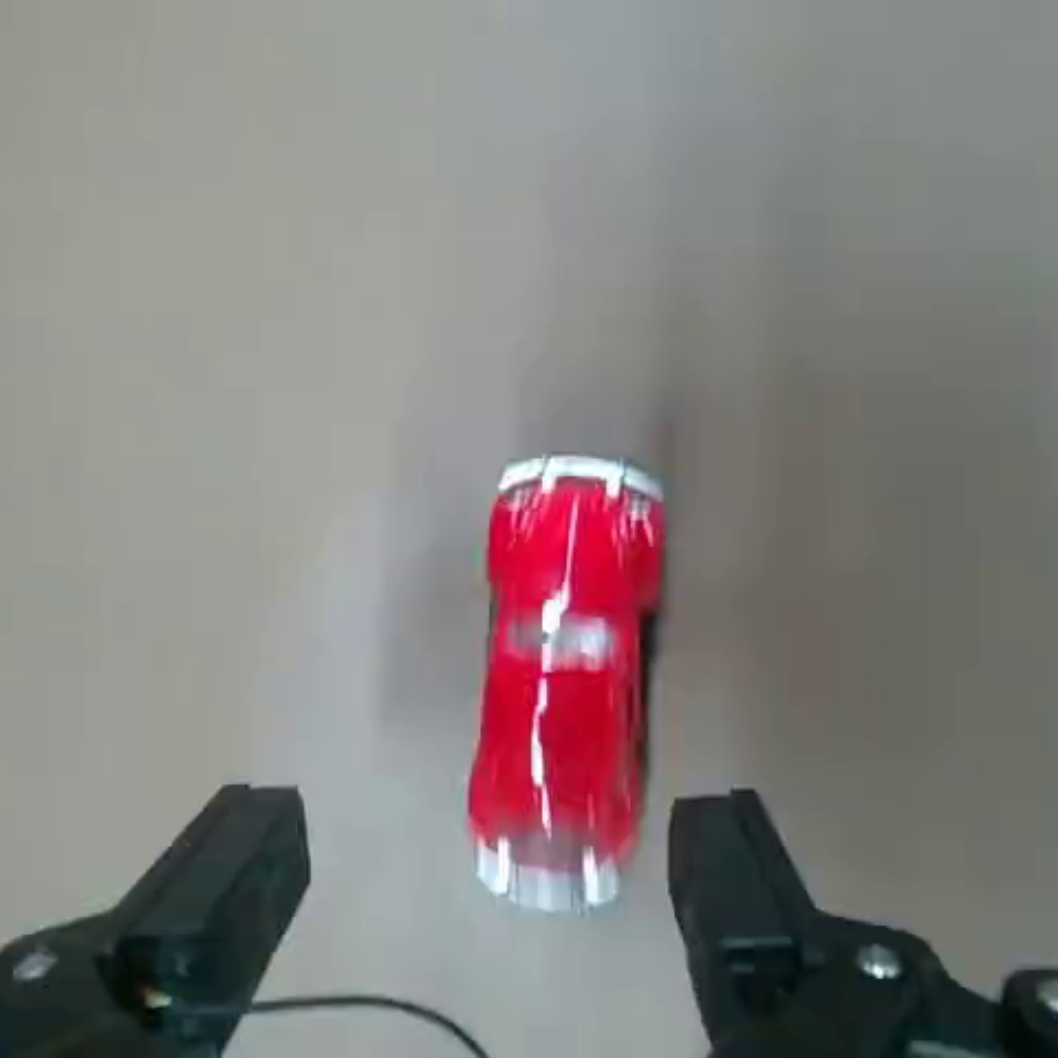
The breadth of the red toy car is about 4 cm.
The estimate for the length of the red toy car is 12 cm.
The distance between the camera and the red toy car comes out to 21 cm.
